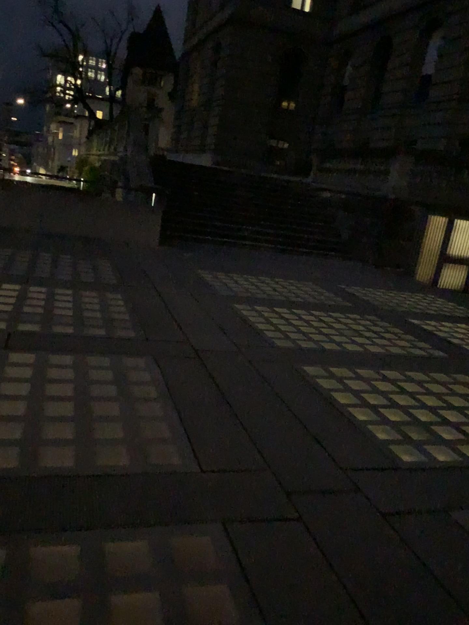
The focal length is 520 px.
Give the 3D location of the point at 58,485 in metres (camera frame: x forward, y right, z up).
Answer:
(2.34, -0.79, -0.82)

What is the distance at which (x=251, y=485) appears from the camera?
8.53ft

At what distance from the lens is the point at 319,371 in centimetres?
441

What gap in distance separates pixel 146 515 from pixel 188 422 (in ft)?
3.04

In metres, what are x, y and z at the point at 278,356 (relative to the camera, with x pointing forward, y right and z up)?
(4.59, 0.40, -0.45)

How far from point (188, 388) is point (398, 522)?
166 cm

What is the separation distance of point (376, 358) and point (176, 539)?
130 inches

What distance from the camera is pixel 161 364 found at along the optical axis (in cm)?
398

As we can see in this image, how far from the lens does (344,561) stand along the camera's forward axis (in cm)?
218

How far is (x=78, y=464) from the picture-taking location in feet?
8.43

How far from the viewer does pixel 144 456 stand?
2.71 meters

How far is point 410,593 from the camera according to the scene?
2070 mm

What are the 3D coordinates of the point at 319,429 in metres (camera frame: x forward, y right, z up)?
(3.35, 0.56, -0.81)

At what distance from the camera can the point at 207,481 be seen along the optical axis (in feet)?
8.45

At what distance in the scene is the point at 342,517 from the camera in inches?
97.4

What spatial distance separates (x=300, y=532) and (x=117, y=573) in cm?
84

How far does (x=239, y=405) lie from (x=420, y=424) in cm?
132
